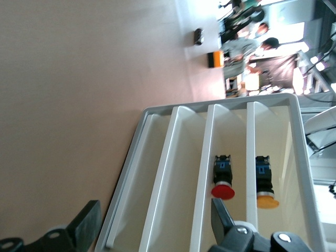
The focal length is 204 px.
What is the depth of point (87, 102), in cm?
29.5
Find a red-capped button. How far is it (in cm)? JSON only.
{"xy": [223, 180], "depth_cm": 34.7}
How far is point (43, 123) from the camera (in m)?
0.234
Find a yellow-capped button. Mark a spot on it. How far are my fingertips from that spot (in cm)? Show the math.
Where the fingertips would meet: at (157, 205), depth: about 16.4 cm
Yellow-capped button: at (265, 185), depth: about 29.8 cm
Forward = object depth - fingertip depth = 29.8 - 16.4 = 13.4 cm
Right of the fingertips: about 15.1 cm
Down from the fingertips: about 2.1 cm
Total distance = sqrt(forward^2 + right^2 + down^2) = sqrt(13.4^2 + 15.1^2 + 2.1^2) = 20.3 cm
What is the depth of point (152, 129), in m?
0.403
